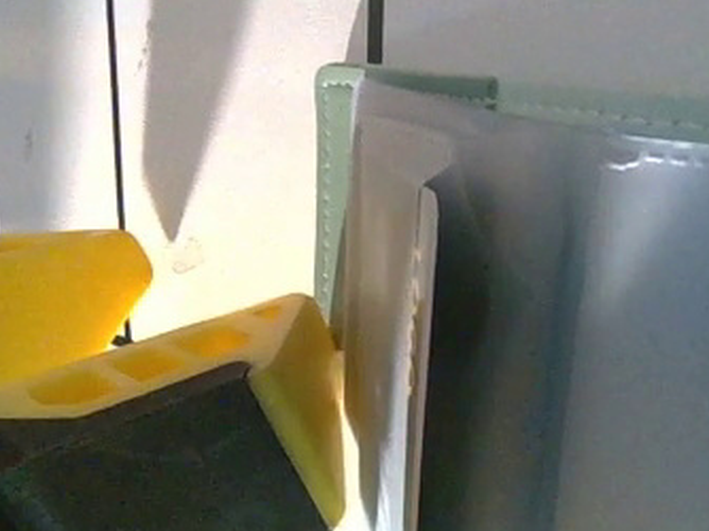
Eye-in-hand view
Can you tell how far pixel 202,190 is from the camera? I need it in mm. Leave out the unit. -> 195
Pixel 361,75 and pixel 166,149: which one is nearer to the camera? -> pixel 361,75
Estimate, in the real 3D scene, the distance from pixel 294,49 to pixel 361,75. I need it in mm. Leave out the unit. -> 21
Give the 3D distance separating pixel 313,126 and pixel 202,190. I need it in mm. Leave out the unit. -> 43
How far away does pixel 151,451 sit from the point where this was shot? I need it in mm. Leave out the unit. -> 109
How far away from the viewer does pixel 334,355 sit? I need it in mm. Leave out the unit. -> 150
